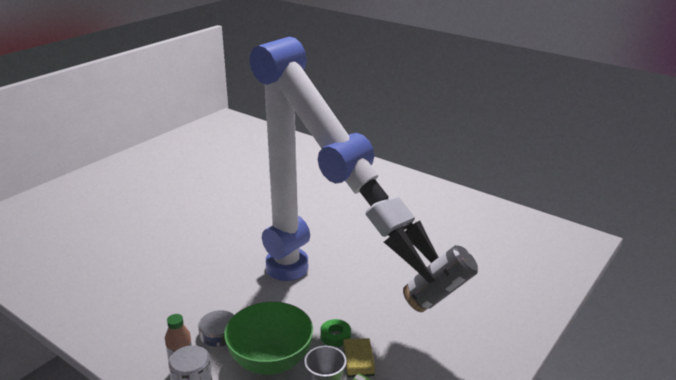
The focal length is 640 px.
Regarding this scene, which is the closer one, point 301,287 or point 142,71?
point 301,287

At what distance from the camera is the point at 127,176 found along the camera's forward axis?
199.5cm

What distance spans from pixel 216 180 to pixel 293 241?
1.870ft

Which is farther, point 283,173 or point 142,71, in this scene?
point 142,71

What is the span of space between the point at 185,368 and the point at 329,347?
273 mm

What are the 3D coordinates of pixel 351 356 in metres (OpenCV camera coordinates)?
(0.027, 0.336, 1.287)

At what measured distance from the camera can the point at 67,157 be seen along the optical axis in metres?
1.99

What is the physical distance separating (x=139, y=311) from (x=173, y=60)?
41.98 inches

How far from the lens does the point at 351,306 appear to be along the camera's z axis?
1.46m

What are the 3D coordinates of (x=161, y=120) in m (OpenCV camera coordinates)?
(-0.624, -0.247, 2.254)

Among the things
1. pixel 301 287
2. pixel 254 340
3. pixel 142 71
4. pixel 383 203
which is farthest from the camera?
pixel 142 71

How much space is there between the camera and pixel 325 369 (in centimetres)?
125.5

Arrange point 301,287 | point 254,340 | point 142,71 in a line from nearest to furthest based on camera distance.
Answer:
point 254,340 < point 301,287 < point 142,71

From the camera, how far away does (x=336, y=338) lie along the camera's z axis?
4.405ft

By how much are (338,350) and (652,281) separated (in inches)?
73.64

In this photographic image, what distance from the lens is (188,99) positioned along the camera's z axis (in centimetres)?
232.8

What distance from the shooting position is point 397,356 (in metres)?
1.32

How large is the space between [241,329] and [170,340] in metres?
0.17

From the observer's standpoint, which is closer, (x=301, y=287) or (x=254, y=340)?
(x=254, y=340)

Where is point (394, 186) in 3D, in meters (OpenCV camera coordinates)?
(0.173, -0.010, 1.956)

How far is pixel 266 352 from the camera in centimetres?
132.5

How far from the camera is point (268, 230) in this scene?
4.923 feet

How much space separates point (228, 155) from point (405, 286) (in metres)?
1.04
